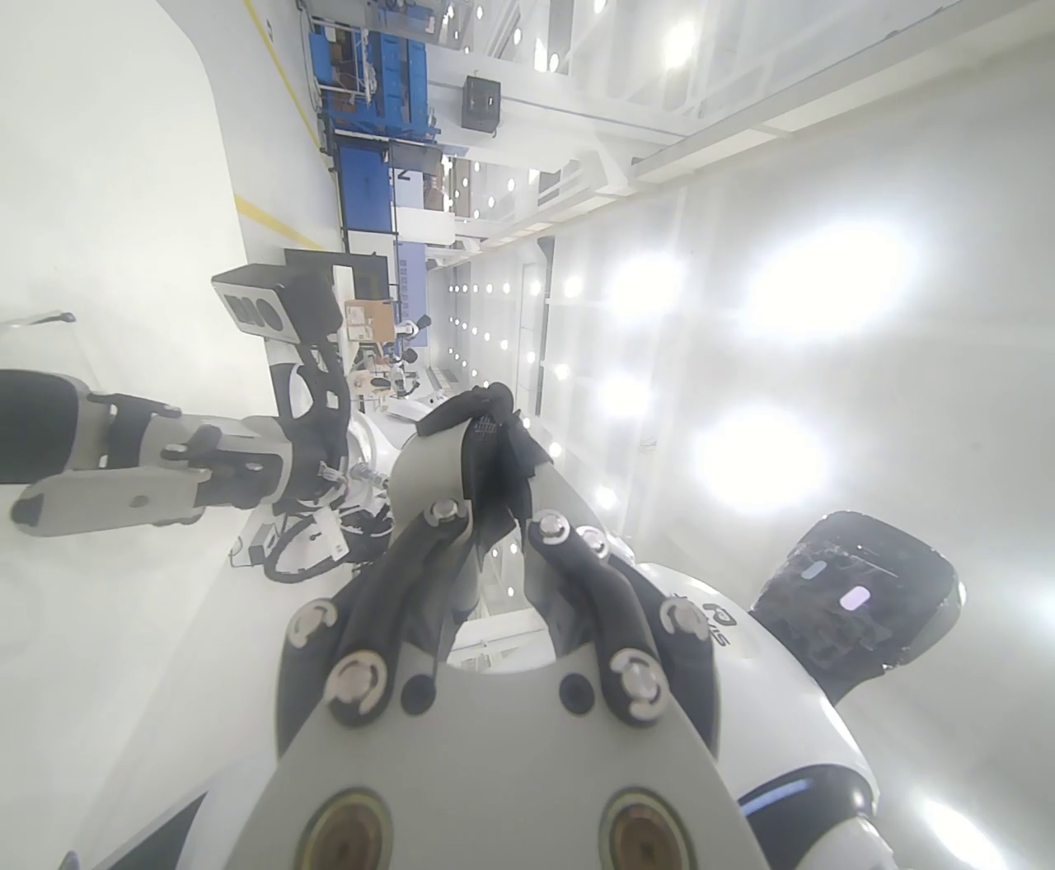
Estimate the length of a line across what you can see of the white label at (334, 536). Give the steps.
Real span ≈ 3.4 cm
Endpoints: (321, 510), (344, 556)
Span in pixels = √((344 − 321)² + (556 − 510)²) = 51 px
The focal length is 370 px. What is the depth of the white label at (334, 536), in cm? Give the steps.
Depth = focal length × real span ÷ span in pixels = 370 × 3.4 ÷ 51 = 24.7 cm
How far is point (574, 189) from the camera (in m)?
5.213
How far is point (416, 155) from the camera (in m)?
4.886
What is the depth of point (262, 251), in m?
2.597
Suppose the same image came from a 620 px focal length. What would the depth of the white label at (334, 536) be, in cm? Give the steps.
Depth = focal length × real span ÷ span in pixels = 620 × 3.4 ÷ 51 = 41.3 cm
